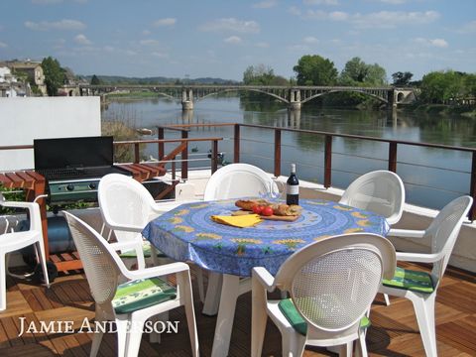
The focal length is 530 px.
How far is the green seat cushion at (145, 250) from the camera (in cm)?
293.6
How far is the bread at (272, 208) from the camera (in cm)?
269.3
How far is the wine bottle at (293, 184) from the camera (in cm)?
279.5
